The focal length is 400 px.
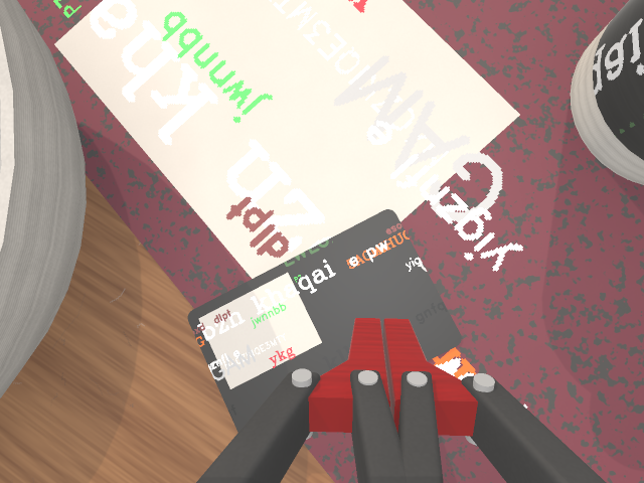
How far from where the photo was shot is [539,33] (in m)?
0.141

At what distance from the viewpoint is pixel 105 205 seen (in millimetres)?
162

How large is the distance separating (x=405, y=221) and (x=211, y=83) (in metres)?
0.093

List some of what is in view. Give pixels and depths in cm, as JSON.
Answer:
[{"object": "card", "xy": [318, 312], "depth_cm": 14.2}]

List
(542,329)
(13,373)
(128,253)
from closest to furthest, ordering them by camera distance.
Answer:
(13,373), (542,329), (128,253)

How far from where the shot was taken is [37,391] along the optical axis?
15.8 cm

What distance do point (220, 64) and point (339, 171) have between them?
64 millimetres

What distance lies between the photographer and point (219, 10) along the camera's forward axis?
0.160m

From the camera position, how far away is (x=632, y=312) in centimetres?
12.9

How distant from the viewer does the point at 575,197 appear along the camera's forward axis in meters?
0.135

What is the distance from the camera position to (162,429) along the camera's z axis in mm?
150

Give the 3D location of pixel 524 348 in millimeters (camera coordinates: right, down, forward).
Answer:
(70, 37, 132)

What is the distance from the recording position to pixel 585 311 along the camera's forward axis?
13.1 cm

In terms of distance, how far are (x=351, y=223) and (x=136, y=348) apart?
9.5cm

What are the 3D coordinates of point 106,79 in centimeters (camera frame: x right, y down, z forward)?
(-8.6, -6.5, 16.4)

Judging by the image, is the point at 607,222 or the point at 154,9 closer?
the point at 607,222

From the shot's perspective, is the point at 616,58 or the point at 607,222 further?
the point at 607,222

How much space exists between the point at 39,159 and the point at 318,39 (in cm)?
10.5
